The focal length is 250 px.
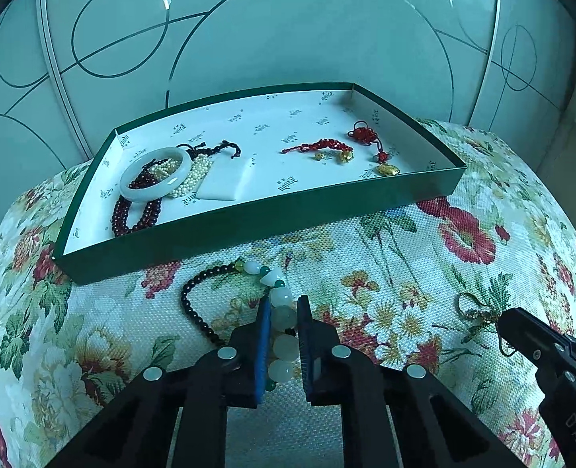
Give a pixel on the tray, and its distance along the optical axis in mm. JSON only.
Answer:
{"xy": [266, 225], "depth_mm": 149}

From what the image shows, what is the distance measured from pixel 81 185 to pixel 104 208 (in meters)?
0.035

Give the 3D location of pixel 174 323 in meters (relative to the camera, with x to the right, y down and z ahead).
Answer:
(-0.065, 0.051, 0.122)

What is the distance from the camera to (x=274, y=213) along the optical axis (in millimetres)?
142

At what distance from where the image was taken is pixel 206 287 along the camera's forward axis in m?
0.138

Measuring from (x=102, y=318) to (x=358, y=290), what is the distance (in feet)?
0.542

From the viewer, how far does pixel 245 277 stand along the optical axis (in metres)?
0.142

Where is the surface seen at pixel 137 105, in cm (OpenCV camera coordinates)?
(-21.2, -18.6, 26.4)

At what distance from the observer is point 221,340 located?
0.117 m

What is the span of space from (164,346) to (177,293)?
3.4 cm

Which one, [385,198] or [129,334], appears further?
[385,198]

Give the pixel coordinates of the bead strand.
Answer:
(282,325)

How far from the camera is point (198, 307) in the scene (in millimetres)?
129

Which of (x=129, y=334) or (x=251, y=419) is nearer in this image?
(x=251, y=419)

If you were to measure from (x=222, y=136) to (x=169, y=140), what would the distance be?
0.071 meters

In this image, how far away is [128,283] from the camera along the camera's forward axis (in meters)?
0.137

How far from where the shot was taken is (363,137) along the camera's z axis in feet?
0.767

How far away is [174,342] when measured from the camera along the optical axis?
115 mm

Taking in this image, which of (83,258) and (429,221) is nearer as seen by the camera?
(83,258)

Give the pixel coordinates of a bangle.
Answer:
[156,174]
